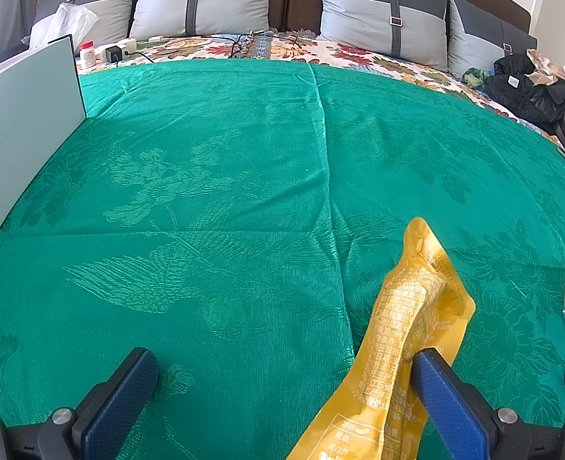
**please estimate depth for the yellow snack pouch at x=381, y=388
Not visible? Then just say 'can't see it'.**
Around 84 mm.

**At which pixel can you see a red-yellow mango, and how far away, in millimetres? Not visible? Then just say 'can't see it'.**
can't see it

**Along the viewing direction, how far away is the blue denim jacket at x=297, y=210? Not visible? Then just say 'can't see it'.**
can't see it

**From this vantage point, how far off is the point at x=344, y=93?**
Around 334 mm.

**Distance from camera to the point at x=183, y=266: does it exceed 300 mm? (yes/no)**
No.

